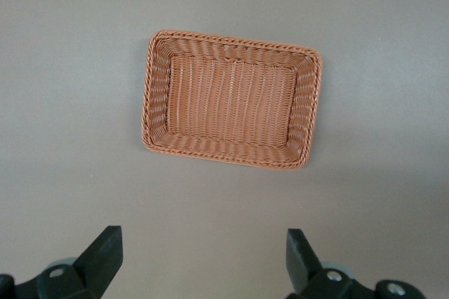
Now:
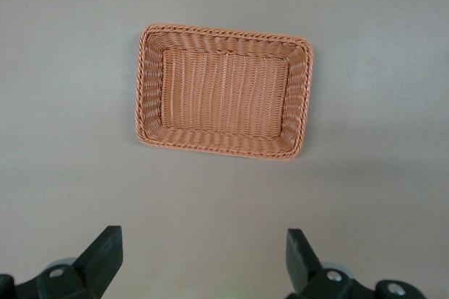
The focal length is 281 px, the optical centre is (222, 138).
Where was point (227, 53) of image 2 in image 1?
[235, 60]
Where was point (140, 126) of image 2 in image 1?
[146, 131]
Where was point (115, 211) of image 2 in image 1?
[118, 216]
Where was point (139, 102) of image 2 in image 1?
[146, 107]
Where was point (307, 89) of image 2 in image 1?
[315, 99]
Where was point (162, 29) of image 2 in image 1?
[172, 35]
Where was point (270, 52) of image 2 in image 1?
[278, 61]
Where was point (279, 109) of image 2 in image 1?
[285, 118]
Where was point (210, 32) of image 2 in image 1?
[219, 39]
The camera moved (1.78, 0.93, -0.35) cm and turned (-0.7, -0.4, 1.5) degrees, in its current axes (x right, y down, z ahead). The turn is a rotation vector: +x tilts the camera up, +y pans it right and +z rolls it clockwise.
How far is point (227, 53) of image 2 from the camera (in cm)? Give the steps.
Same point in image 1: (235, 60)
Lens distortion: small
With the camera's turn undone = (235, 60) rotated by (0.7, 0.4, -1.5) degrees = (235, 56)
Parallax in x = 235 − 227 = 8 px, too small to triangulate
Depth ≈ 60.3 cm
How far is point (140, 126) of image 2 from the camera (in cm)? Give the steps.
Same point in image 1: (146, 131)
Lens distortion: small
With the camera's turn undone = (146, 131) rotated by (0.7, 0.4, -1.5) degrees = (148, 130)
Parallax in x = 148 − 140 = 8 px, too small to triangulate
Depth ≈ 58.5 cm
